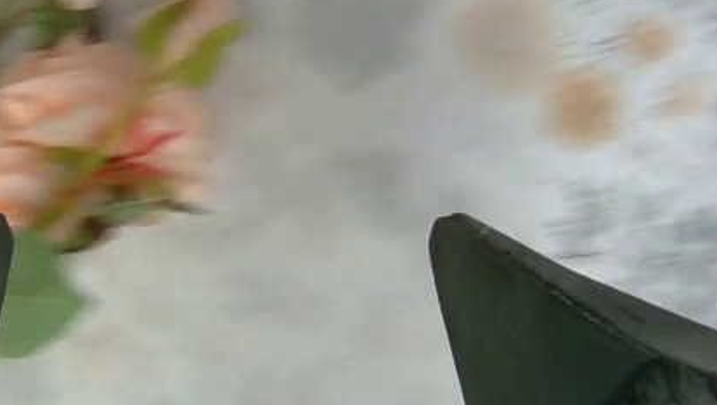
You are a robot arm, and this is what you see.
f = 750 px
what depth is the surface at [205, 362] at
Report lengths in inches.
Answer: 11.5 inches.
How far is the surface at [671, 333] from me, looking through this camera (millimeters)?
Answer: 95 millimeters.
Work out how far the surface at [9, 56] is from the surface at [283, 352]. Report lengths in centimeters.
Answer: 15.3 centimeters.
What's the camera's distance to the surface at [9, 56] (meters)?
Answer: 0.224 meters.
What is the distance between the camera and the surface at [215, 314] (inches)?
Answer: 11.5 inches.
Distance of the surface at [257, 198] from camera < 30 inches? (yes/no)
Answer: Yes.
